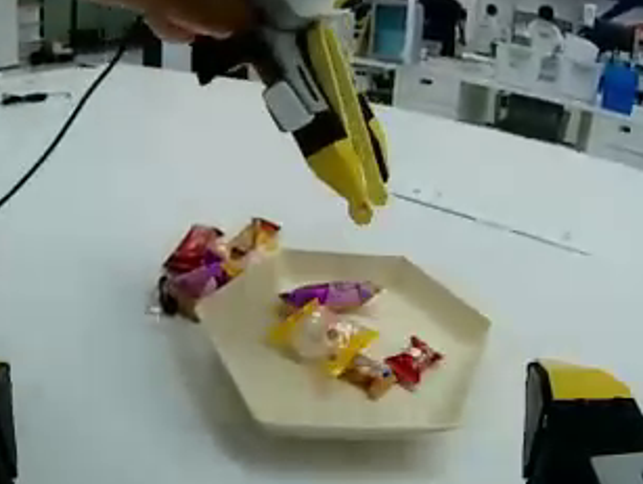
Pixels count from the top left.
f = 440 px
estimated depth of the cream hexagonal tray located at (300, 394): 286 millimetres.
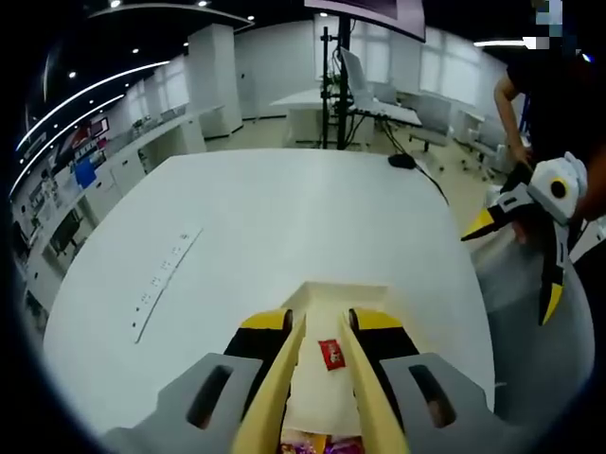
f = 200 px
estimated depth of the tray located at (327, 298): 270 millimetres.
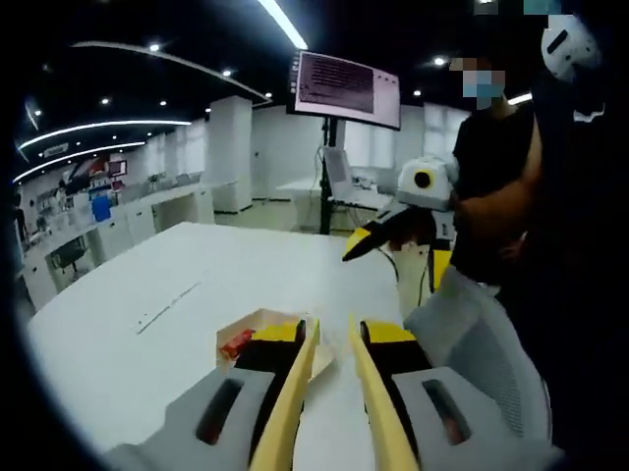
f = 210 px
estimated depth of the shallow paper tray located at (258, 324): 394 millimetres.
